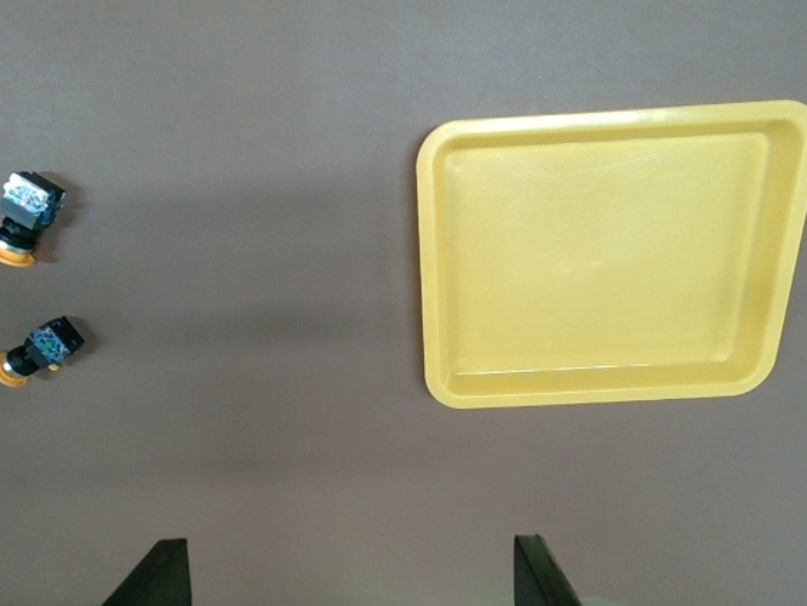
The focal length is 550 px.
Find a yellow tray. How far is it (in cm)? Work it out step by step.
Pixel: (609, 253)
Edges: (421, 265), (797, 245)
Apparent size = sqrt((797 - 421)**2 + (265 - 245)**2) = 377 px
Actual size ~ 33.1 cm
Distance from the camera = focal length * actual size / apparent size = 550 * 33.1 / 377 = 48.3 cm
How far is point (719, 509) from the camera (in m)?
0.613
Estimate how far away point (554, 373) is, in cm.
55.2
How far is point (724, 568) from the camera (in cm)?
64.3
